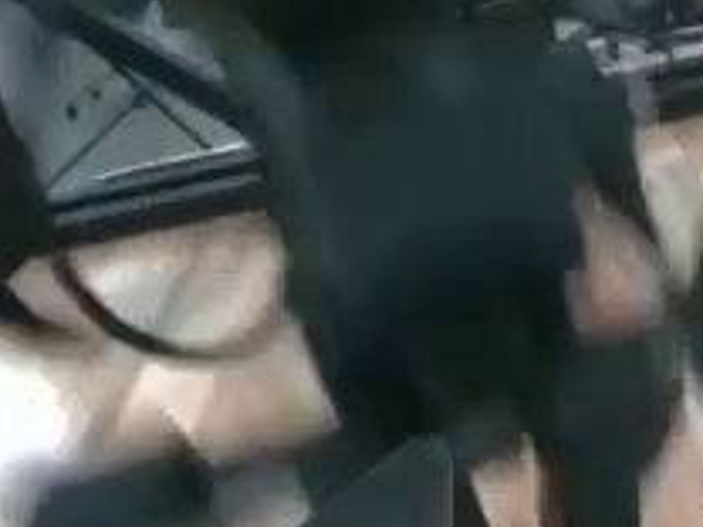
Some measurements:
Prompt: What's the length of the vector from the point at (586, 471) to the point at (1, 410)?
A. 24.6 inches B. 16.5 inches
Response: B. 16.5 inches

Prompt: How far from the point at (302, 42) is the point at (190, 1)?
A. 0.8 inches B. 0.4 inches C. 1.7 inches
Response: A. 0.8 inches

Prompt: Estimate the distance between the camera and the point at (515, 295).
A. 3.6 inches B. 5.3 inches C. 7.7 inches
Response: C. 7.7 inches

Prompt: If you measured straight from the point at (184, 491) to the point at (515, 295) with a ruler, what would you get?
A. 1.2 inches B. 4.5 inches C. 2.9 inches D. 1.9 inches
Response: C. 2.9 inches

Prompt: The point at (302, 42): less than 20 inches from camera?
A. Yes B. No
Response: A. Yes

Prompt: Need the farther of the point at (309, 133) and the point at (1, 410) from the camera.
A. the point at (1, 410) B. the point at (309, 133)
Response: A. the point at (1, 410)

Prompt: please estimate depth for the point at (190, 1)
A. 4.8 inches B. 8.2 inches C. 2.8 inches
Response: B. 8.2 inches

